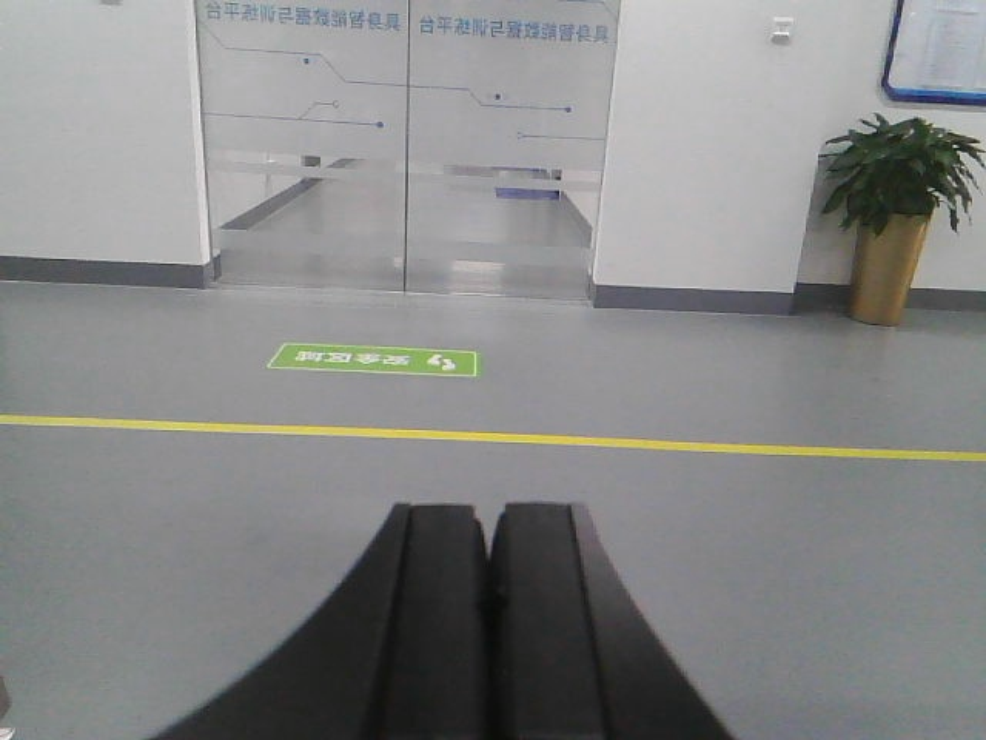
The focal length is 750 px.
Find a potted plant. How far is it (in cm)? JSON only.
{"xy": [898, 170], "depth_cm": 323.9}
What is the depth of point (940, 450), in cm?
228.8
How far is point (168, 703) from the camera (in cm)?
123.7
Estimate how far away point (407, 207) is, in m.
3.499
